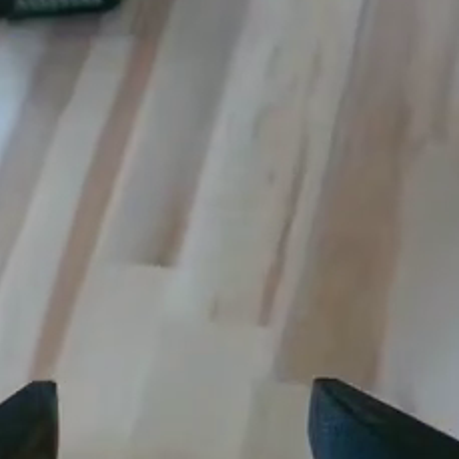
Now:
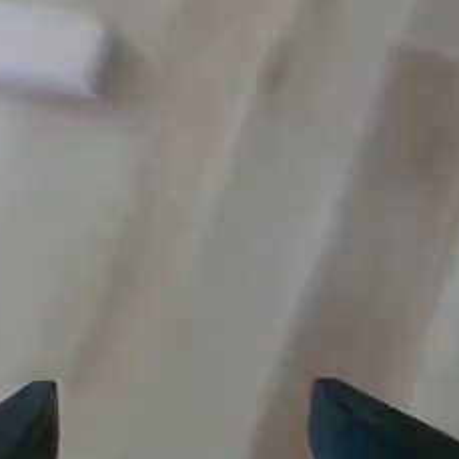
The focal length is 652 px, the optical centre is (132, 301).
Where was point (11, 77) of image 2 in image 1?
out of view
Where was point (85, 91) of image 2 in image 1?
out of view
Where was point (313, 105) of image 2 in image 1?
out of view
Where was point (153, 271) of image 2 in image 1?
out of view
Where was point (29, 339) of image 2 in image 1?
out of view
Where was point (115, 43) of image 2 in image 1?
out of view
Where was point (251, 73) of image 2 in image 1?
out of view
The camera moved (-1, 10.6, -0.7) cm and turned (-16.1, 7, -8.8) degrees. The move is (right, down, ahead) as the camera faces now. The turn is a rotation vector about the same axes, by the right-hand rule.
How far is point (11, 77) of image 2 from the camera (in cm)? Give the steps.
Match in image 1: out of view, so can't triangulate
Depth by eye ≈ 26.5 cm
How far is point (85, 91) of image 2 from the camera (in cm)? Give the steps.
Match in image 1: out of view, so can't triangulate
Depth by eye ≈ 25.8 cm
